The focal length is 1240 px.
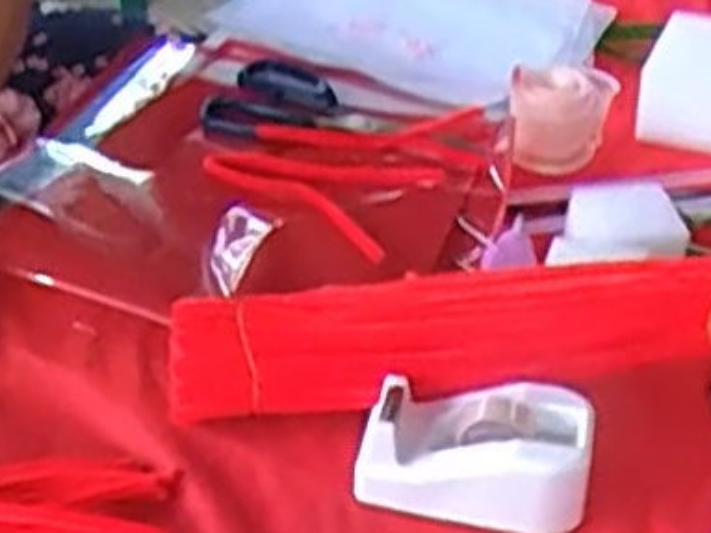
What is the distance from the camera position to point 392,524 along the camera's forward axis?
0.55 metres

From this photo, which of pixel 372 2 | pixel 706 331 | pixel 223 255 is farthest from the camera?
pixel 372 2

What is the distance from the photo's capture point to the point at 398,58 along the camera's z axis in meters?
0.88

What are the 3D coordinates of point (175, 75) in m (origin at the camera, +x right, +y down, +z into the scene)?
(-0.133, -0.141, 0.919)

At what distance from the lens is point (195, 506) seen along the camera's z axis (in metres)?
0.57

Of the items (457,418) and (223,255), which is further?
(223,255)

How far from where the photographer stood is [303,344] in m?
0.58

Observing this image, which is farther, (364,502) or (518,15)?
(518,15)

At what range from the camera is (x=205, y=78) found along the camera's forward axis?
88.6cm

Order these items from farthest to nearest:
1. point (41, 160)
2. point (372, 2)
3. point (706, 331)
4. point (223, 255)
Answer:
point (372, 2), point (41, 160), point (223, 255), point (706, 331)

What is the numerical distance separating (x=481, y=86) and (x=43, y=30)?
0.34 m

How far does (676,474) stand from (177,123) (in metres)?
0.44

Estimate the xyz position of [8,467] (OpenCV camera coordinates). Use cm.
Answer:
(-16.5, 9.6, 58.9)

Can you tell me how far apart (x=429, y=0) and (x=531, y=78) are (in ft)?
0.54

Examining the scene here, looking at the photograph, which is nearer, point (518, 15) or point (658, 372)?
point (658, 372)

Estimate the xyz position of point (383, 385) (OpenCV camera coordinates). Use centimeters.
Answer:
(1.3, 5.4, 55.9)

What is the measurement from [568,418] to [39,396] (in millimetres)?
270

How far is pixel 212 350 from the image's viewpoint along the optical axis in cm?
59.8

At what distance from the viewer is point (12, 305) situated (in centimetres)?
69.0

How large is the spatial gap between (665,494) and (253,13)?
529mm

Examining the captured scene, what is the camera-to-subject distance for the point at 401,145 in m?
0.80

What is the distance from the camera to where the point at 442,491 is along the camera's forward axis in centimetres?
54.3

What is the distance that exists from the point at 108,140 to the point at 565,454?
0.44 metres
